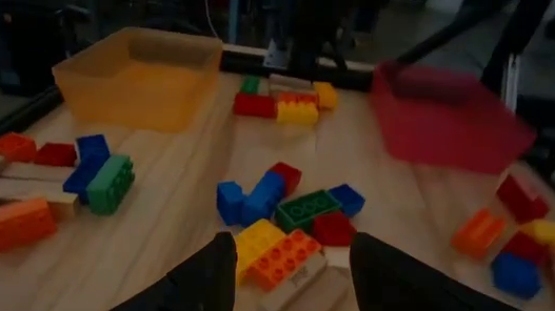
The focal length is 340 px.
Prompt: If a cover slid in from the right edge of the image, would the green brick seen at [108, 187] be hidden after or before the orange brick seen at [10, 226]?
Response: Before

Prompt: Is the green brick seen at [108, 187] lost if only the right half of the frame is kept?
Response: Yes

